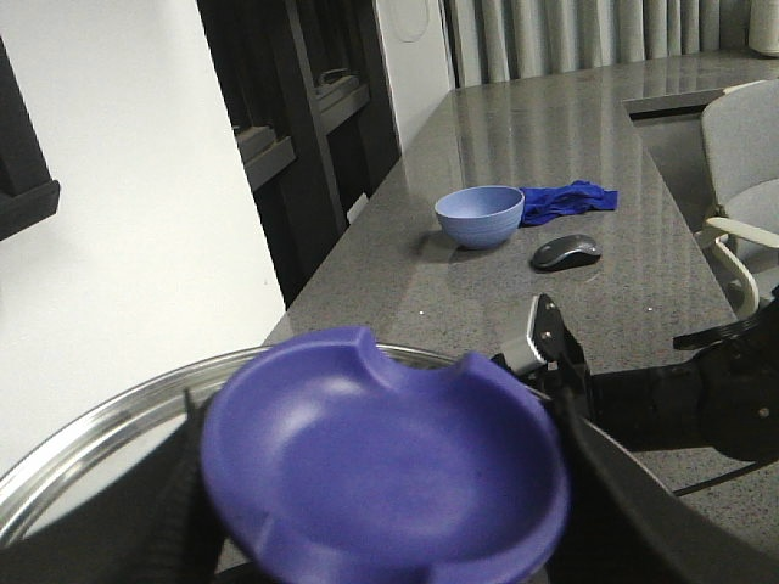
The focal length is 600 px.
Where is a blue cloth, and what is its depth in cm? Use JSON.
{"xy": [548, 203], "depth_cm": 105.6}
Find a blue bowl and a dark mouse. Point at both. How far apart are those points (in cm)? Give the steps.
Blue bowl: pixel (480, 218), depth ≈ 92.7 cm
Dark mouse: pixel (577, 250), depth ≈ 86.6 cm
Difference in the image plane ≈ 14.0 cm
Depth difference = 92.7 - 86.6 = 6.1 cm
Straight-line distance = √(difference in the image plane² + depth difference²) = √(14.0² + 6.1²) = 15.3 cm
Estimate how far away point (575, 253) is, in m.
0.87
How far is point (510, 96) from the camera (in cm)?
218.3
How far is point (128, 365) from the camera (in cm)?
58.2
